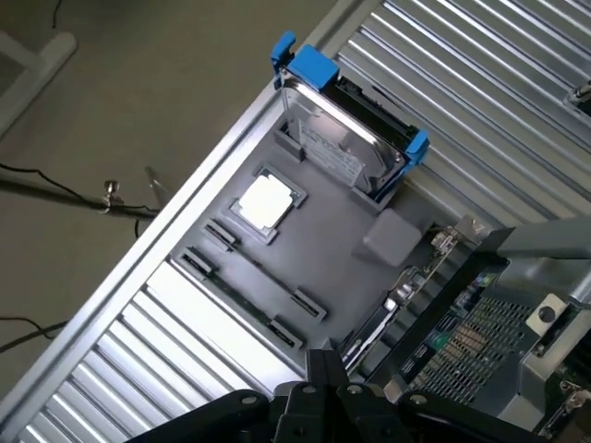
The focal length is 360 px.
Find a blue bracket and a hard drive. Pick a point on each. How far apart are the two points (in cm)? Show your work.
Blue bracket: at (313, 65), depth: about 22.4 cm
Hard drive: at (336, 152), depth: about 28.4 cm
Gap in the image plane: about 4.7 cm
Depth gap = 28.4 - 22.4 = 6.0 cm
Total distance = sqrt(gap in the image plane^2 + depth gap^2) = sqrt(4.7^2 + 6.0^2) = 7.6 cm
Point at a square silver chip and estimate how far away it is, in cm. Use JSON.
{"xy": [265, 202], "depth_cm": 35.7}
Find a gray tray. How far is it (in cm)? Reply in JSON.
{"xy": [342, 250], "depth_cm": 36.1}
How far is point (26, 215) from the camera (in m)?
1.229
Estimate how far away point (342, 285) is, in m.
0.357
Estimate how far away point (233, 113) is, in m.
1.250
